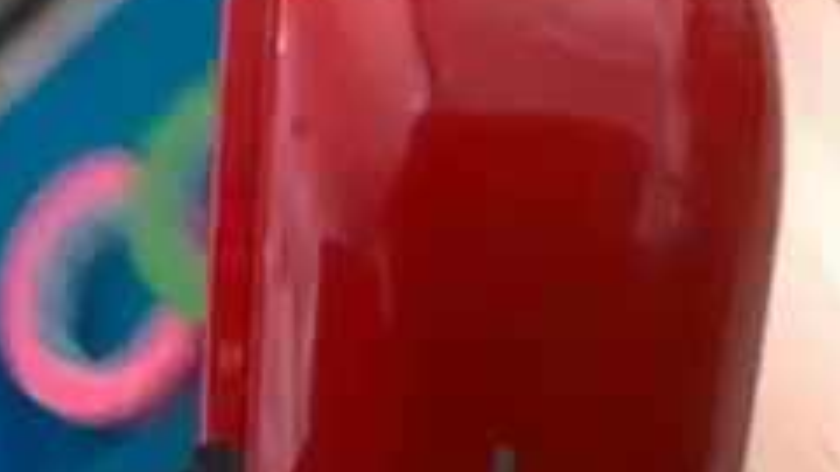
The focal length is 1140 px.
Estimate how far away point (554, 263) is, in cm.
6.3
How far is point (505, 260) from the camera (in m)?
0.063
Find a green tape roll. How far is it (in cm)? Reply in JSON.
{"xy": [166, 260], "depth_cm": 43.9}
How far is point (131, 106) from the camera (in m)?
0.513
